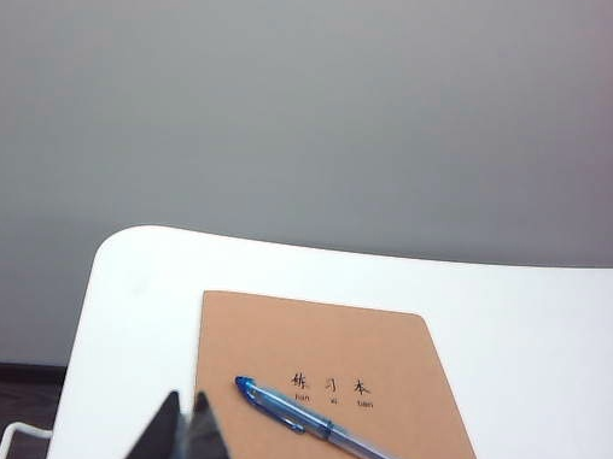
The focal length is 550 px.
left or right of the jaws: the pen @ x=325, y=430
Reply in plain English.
Compared with the jaws, the pen @ x=325, y=430 is off to the right.
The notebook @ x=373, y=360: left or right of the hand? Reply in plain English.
The side of the gripper that the notebook @ x=373, y=360 is on is the right.
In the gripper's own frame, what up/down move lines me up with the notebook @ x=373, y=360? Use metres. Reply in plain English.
In the gripper's frame, the vertical correction needed to align with the notebook @ x=373, y=360 is 0.219 metres down.
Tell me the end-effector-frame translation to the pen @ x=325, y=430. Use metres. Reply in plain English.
Using the gripper's own axes, the move from the fingertips to the pen @ x=325, y=430 is 0.061 metres right, 0.210 metres down and 0.160 metres forward.
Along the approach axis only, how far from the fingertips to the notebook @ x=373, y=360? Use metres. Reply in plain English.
Along the gripper's pointing direction, the notebook @ x=373, y=360 lies ahead of the fingertips by 0.226 metres.
